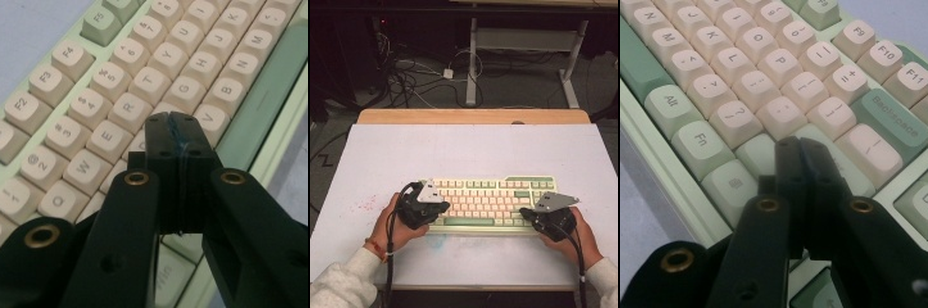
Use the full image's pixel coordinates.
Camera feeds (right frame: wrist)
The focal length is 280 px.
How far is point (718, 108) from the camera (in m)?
0.122
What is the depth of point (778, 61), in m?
0.138
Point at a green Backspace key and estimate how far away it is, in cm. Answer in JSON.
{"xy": [891, 125], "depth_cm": 12.4}
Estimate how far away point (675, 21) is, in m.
0.147
